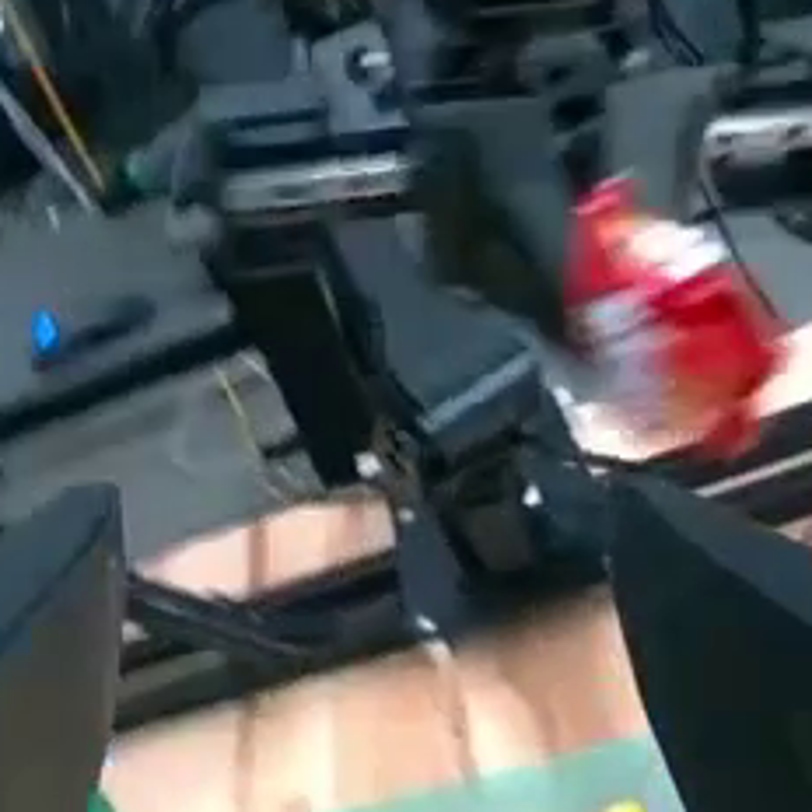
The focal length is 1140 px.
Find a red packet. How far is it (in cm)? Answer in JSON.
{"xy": [680, 334], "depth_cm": 23.4}
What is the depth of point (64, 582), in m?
0.082
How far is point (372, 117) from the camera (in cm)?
30.4
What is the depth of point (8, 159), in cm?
369.5
